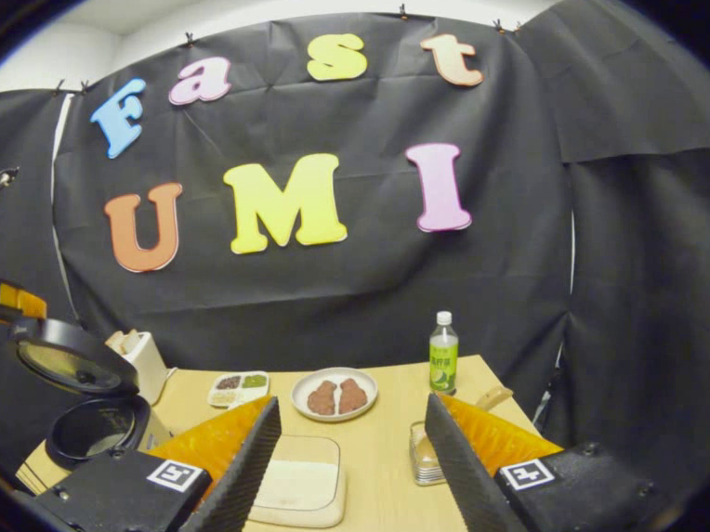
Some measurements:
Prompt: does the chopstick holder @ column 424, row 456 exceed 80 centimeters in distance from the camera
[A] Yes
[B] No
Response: [B] No

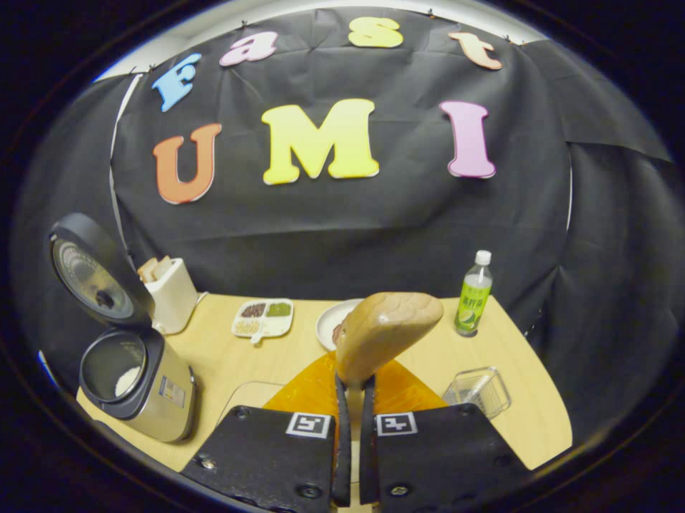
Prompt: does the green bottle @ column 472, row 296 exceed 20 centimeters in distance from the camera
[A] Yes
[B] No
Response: [A] Yes

